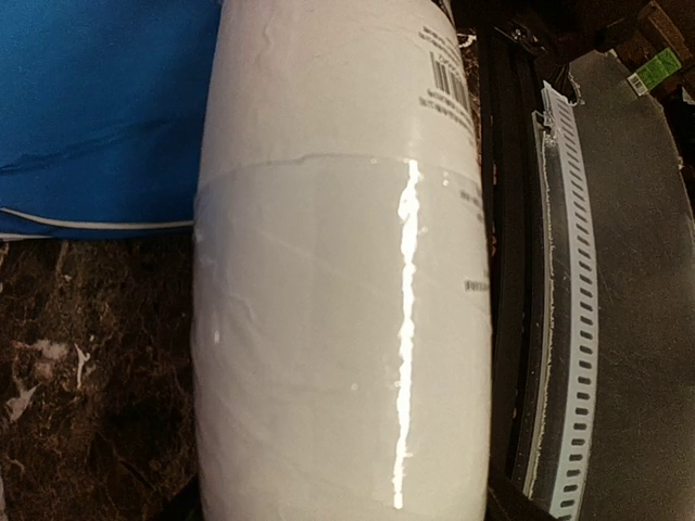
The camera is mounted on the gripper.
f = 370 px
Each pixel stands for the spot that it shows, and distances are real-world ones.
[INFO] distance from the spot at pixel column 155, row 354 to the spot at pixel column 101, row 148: 9.3 cm
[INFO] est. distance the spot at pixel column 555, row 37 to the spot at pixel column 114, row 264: 17.8 cm
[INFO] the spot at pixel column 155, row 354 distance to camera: 13.6 cm
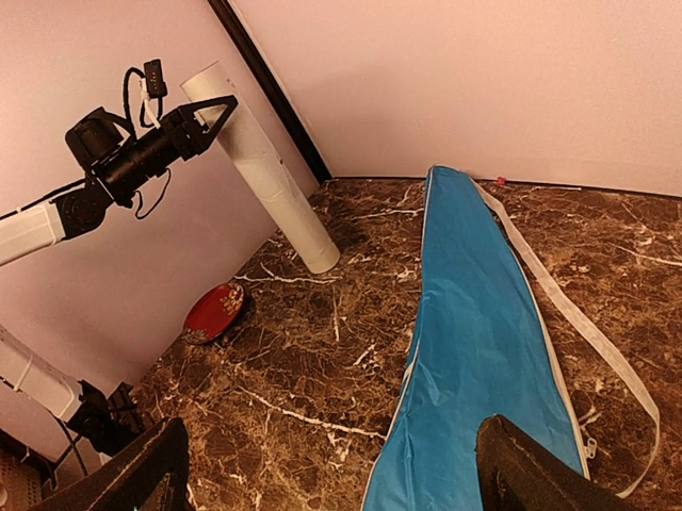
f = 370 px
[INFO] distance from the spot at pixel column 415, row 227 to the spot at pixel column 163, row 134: 42.9 cm
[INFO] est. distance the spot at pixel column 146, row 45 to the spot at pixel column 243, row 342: 64.1 cm
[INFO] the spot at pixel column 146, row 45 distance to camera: 61.5 cm
